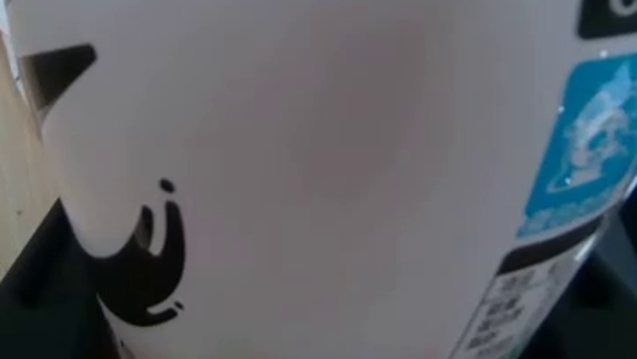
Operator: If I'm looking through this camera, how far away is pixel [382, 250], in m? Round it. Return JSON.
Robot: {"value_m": 0.06}
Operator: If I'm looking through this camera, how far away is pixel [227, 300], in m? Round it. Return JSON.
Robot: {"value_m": 0.06}
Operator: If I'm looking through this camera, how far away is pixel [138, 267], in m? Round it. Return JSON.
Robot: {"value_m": 0.06}
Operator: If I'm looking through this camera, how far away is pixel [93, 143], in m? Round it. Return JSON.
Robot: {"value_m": 0.06}
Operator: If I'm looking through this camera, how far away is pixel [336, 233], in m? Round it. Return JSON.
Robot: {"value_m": 0.06}
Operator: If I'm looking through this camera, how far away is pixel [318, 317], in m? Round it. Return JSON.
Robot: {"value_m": 0.06}
